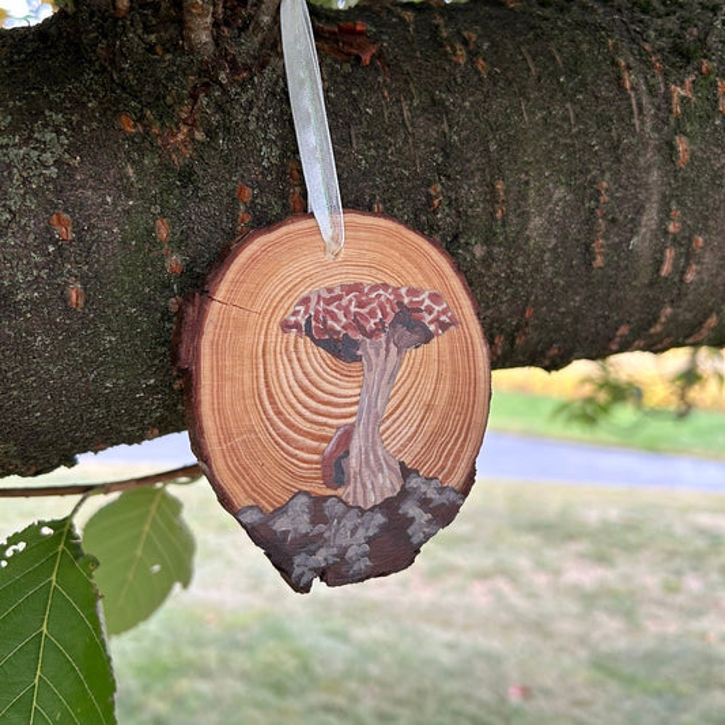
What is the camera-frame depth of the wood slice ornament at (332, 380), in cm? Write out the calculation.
Opposite edges: (303, 215), (303, 593)
True span across the line of sight ≈ 10.5 cm
Span in the image = 593 − 215 = 378 px
Focal length ≈ 830 px
Distance = focal length × true span ÷ span in the image = 830 × 10.5 ÷ 378 = 23.1 cm
